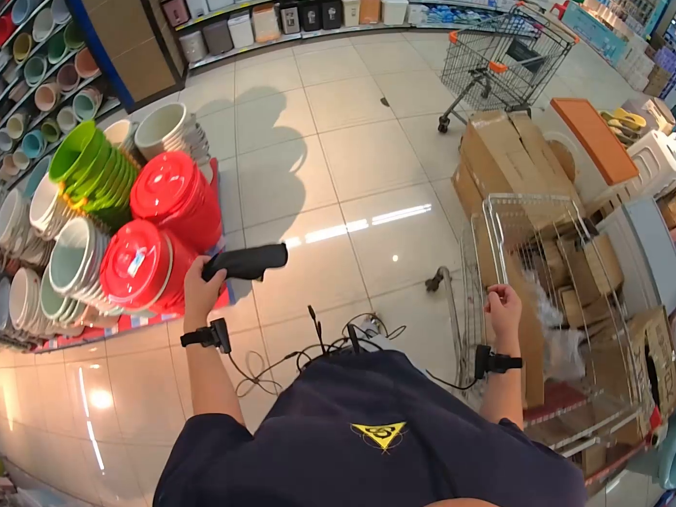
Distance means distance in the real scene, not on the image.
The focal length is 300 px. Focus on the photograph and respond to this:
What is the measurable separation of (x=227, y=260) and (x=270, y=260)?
97 mm

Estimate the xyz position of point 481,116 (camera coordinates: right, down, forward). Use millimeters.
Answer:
(745, -719, 1306)

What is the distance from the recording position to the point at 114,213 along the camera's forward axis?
1.04 m

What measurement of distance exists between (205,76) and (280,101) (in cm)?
107.7

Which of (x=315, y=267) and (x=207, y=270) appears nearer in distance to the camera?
(x=207, y=270)

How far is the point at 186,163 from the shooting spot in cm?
108.6

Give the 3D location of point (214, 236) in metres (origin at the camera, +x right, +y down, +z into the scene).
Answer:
(-0.602, -0.078, 1.354)

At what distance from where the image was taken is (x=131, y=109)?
2173 millimetres

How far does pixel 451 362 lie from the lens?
1261mm

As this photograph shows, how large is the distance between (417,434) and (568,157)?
1625 mm

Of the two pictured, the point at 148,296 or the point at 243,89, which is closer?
the point at 148,296

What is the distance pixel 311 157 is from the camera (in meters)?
1.88

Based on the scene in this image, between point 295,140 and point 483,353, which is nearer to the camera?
point 483,353

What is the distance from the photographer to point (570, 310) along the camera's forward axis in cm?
105.8

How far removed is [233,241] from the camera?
1625 mm

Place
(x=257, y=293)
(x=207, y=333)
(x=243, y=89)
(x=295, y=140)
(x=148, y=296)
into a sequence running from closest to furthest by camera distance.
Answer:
(x=207, y=333) → (x=148, y=296) → (x=257, y=293) → (x=295, y=140) → (x=243, y=89)

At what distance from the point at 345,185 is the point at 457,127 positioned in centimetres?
90.9

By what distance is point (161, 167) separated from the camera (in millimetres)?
1050

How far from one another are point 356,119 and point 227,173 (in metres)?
0.95

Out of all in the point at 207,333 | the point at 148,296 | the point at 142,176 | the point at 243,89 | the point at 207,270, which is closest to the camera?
the point at 207,333

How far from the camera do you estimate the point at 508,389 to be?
0.44 m

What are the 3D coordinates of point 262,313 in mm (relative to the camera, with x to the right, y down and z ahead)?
(-394, 312, 1501)

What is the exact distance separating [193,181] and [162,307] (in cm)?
51.8
